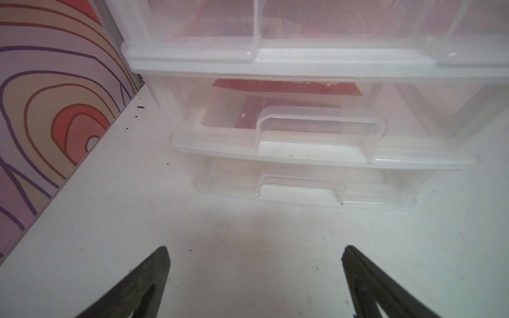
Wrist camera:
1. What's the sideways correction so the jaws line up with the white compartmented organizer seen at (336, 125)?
6cm right.
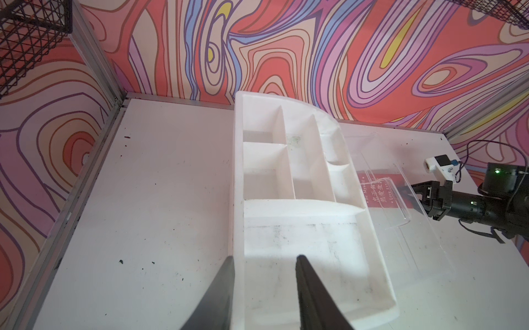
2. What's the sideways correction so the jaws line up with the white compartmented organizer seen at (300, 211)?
4cm right.
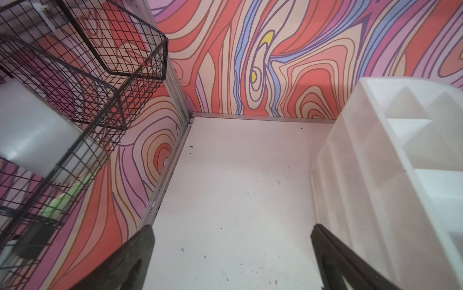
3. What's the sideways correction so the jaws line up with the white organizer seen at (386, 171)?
17cm right.
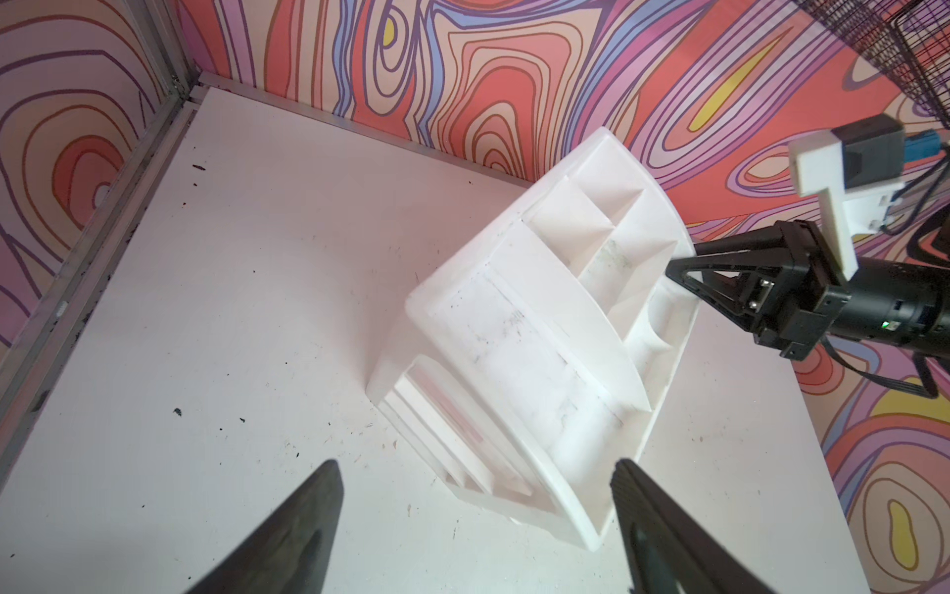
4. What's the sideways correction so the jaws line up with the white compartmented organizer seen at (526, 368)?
3cm right.
